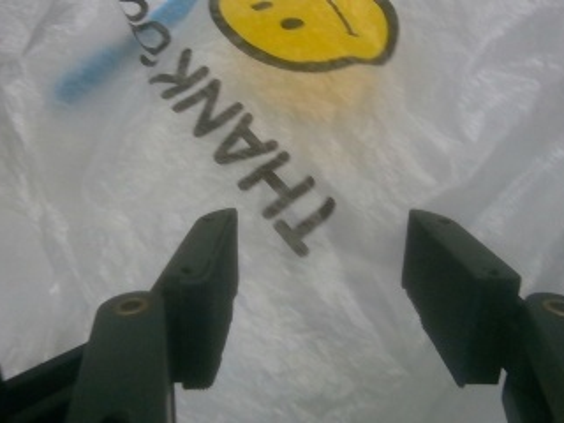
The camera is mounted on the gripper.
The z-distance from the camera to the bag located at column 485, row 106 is 20 cm.
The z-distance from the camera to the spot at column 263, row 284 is 16 cm.
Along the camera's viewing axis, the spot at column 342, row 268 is 16 cm out.
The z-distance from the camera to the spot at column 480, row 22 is 22 cm.
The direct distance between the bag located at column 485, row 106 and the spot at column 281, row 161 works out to 11 cm.
